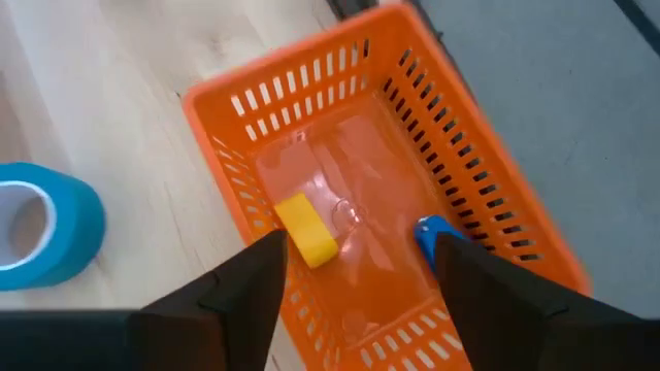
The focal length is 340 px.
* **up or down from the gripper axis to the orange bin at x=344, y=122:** Up.
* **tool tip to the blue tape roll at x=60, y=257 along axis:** 4 cm.
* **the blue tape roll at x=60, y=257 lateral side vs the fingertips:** Left.
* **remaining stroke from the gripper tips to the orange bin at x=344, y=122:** 10 cm.
